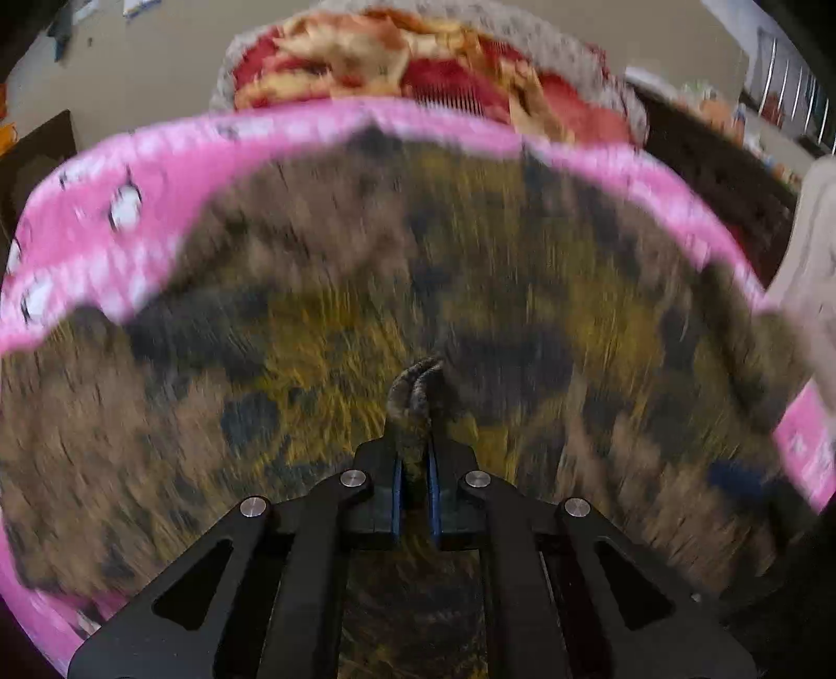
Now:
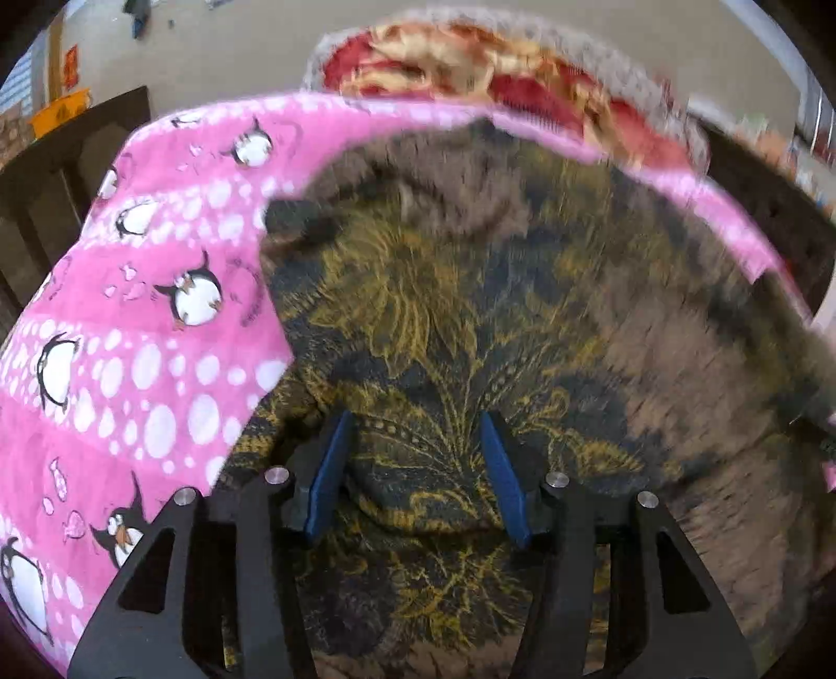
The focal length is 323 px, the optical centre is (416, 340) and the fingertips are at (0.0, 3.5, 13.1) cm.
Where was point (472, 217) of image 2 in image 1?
[341, 263]
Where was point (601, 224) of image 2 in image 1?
[505, 244]
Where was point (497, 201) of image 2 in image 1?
[372, 236]
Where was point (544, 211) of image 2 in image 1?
[433, 238]
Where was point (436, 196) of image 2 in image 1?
[297, 244]
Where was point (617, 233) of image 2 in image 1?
[527, 251]
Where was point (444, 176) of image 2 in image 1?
[310, 214]
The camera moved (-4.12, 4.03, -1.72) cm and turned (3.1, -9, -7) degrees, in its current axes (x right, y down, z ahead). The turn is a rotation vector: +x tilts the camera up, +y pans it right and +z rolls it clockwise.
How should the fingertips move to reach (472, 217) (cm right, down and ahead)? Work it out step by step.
Match in image 1: (341, 263)
Lens distortion: too large to triangulate
Depth by eye: about 17.8 cm
Right of the camera: about 3.3 cm
Down from the camera: about -7.2 cm
From the fingertips = (right, down, depth) - fingertips = (3.3, -7.2, 17.8) - (0.0, 3.5, 13.1) = (3.3, -10.7, 4.7) cm
Between the fingers? no
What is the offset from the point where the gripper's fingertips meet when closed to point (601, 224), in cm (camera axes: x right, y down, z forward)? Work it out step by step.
Match in image 1: (505, 244)
Lens distortion: too large to triangulate
Depth by eye: about 18.5 cm
Right of the camera: about 12.7 cm
Down from the camera: about -7.9 cm
From the fingertips = (right, down, depth) - fingertips = (12.7, -7.9, 18.5) - (0.0, 3.5, 13.1) = (12.7, -11.4, 5.4) cm
Between the fingers? no
